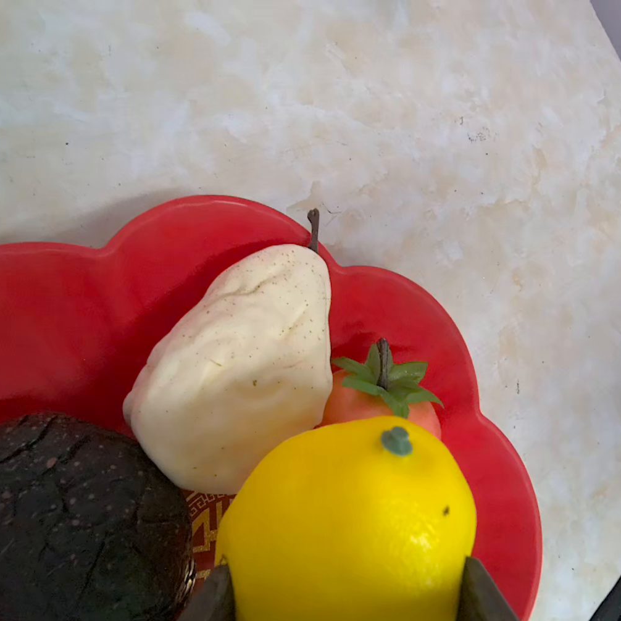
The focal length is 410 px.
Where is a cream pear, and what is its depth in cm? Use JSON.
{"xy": [246, 365], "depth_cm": 13.0}
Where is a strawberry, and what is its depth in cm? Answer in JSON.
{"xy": [380, 399], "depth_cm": 16.0}
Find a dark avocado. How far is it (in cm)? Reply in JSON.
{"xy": [59, 532], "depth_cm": 11.3}
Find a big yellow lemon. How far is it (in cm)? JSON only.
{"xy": [349, 545], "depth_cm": 7.9}
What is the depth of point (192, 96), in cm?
22.0
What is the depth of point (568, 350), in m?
0.300
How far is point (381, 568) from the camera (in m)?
0.078
